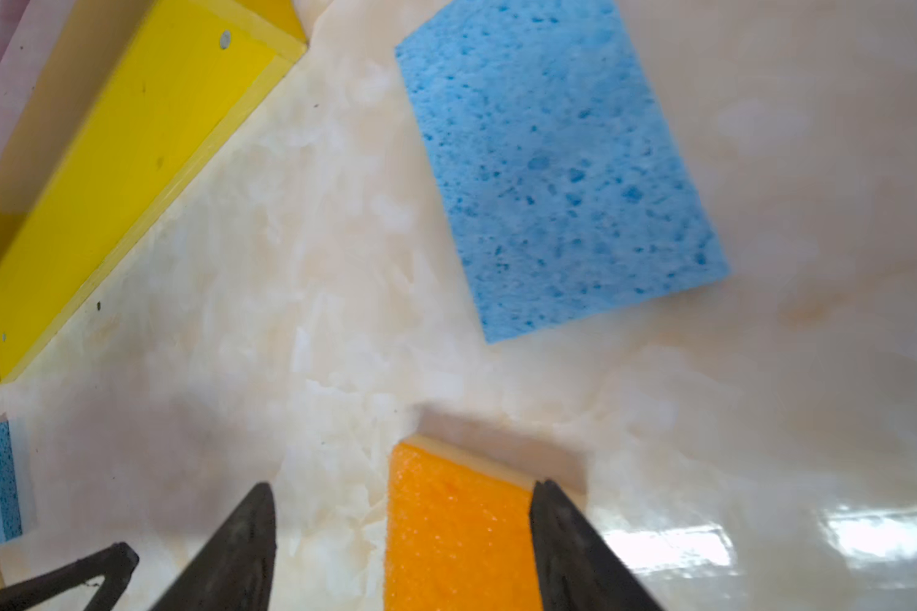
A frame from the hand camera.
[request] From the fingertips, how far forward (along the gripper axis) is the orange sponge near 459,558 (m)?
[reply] About 0.027 m.
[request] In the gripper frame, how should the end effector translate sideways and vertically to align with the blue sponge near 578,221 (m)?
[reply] Right 0.059 m, then up 0.041 m.
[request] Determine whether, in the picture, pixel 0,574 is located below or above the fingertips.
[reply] Below.
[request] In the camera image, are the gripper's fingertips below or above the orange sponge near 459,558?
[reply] Above.
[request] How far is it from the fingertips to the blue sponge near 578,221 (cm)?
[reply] About 9.5 cm.
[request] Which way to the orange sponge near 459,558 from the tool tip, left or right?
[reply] Right.
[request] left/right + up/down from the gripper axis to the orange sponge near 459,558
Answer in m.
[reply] Right 0.023 m, then down 0.066 m.
